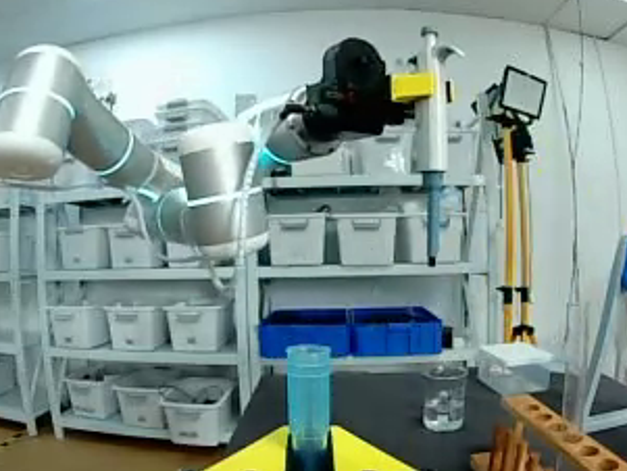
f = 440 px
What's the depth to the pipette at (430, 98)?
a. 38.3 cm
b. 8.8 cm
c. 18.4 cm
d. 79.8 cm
a. 38.3 cm
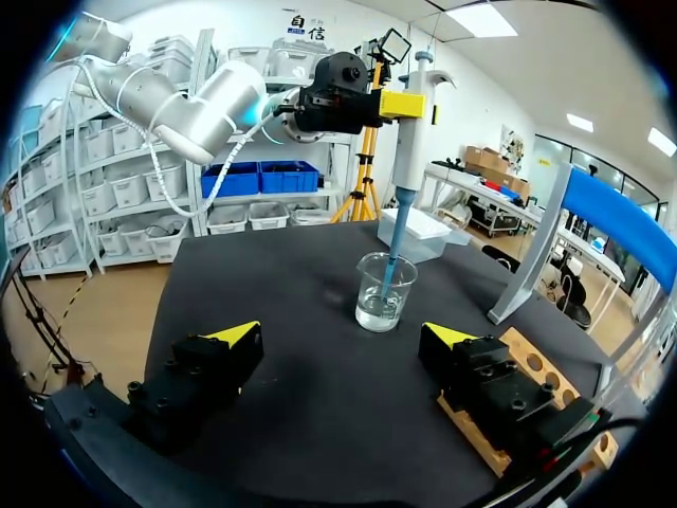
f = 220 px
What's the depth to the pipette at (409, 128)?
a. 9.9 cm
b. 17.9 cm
b. 17.9 cm
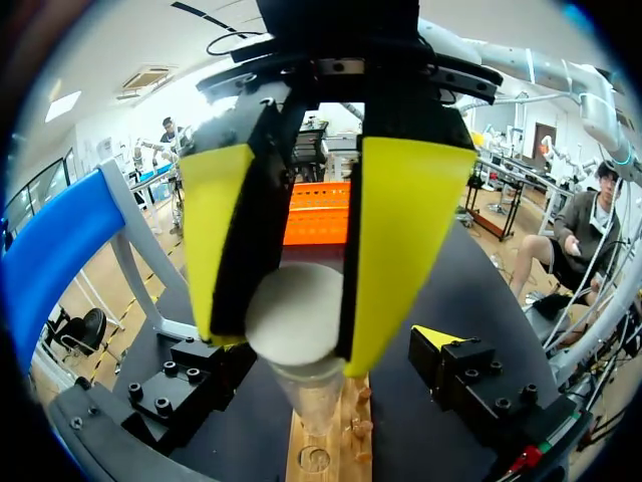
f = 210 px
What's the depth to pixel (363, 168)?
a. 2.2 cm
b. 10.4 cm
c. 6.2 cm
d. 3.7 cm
c. 6.2 cm
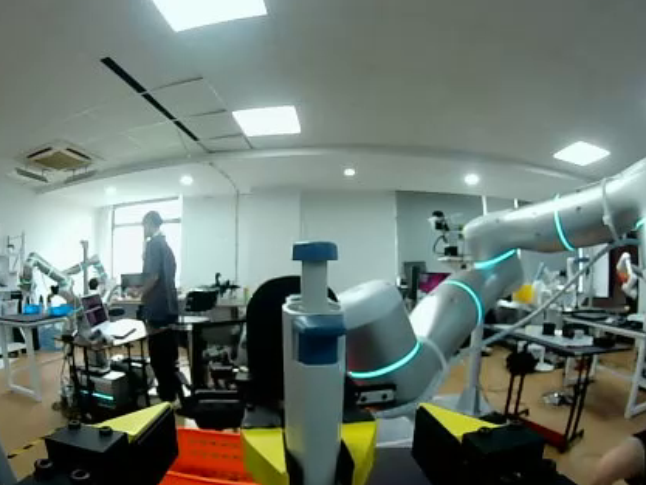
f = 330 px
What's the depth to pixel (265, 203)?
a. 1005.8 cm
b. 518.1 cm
b. 518.1 cm
